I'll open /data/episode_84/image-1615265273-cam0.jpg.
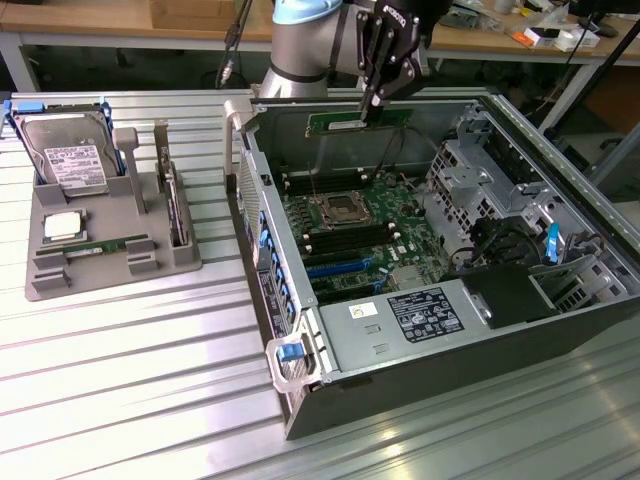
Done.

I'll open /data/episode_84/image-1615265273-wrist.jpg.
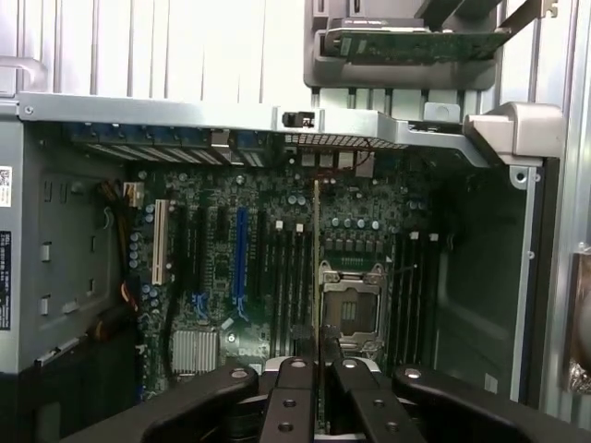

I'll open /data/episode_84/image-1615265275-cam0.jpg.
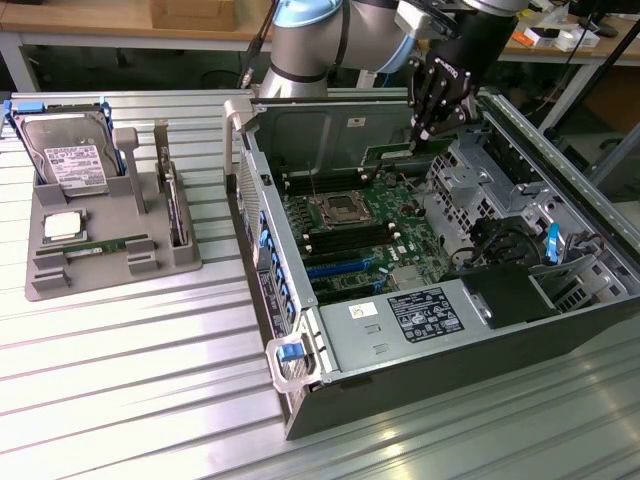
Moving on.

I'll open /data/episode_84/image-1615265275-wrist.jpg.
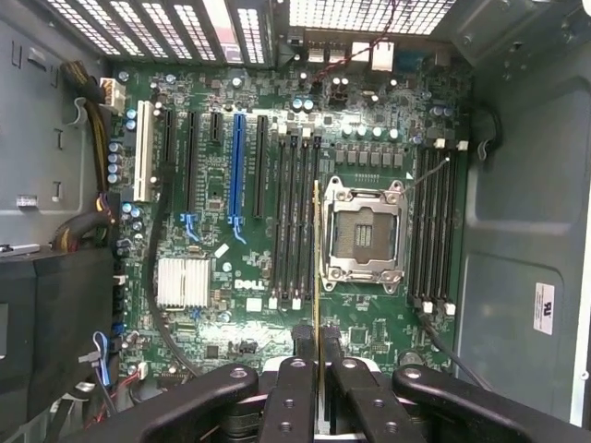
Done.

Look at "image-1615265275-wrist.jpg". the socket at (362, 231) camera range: 0.327 m
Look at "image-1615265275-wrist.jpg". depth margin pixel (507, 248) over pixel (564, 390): 0.068 m
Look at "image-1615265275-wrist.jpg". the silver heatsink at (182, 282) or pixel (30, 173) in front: Pixel (30, 173)
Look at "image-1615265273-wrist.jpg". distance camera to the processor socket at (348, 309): 0.380 m
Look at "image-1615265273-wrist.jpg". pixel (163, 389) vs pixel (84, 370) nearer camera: Pixel (84, 370)
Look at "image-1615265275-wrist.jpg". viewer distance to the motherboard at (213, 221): 0.327 m
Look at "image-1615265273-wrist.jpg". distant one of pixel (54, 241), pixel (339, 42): Pixel (339, 42)
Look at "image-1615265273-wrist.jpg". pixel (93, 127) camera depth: 0.255 m
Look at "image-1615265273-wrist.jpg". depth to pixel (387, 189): 0.379 m
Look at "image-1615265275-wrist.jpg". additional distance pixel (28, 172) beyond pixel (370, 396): 0.147 m
